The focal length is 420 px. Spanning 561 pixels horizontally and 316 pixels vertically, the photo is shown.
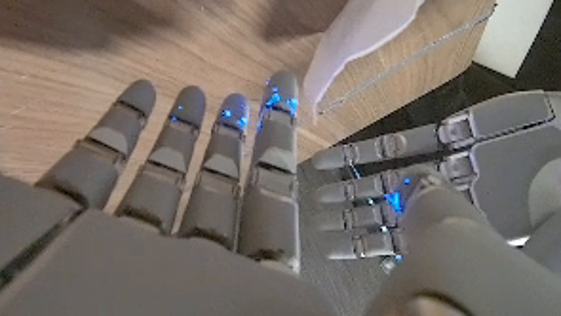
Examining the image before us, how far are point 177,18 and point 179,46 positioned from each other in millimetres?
23

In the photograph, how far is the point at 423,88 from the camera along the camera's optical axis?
58.8cm

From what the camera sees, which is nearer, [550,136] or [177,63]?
[177,63]

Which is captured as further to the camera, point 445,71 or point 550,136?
point 445,71

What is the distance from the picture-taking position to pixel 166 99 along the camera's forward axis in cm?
26.3

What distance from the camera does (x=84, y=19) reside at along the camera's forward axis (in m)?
0.163

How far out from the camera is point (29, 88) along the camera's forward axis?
0.607 ft

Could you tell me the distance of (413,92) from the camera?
0.586 metres

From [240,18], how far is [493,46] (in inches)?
72.62

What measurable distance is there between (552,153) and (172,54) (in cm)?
23.6

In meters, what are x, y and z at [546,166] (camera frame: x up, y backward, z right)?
(-0.004, -0.275, 0.161)

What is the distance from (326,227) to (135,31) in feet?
0.704

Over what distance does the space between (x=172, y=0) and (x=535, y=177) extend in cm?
23.6

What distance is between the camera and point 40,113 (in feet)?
0.679

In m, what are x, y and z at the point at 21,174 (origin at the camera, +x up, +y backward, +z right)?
(-0.009, -0.259, -0.167)

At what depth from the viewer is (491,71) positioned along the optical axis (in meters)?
1.855

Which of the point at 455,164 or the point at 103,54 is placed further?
the point at 455,164

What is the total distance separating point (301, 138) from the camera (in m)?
0.512

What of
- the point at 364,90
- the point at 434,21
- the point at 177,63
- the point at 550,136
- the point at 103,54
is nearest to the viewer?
the point at 103,54

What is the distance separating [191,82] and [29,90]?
0.094 m

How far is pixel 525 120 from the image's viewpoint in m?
0.284

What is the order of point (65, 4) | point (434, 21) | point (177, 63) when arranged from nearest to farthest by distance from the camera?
point (65, 4) → point (177, 63) → point (434, 21)

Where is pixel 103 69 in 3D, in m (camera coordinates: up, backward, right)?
(0.040, -0.199, -0.088)
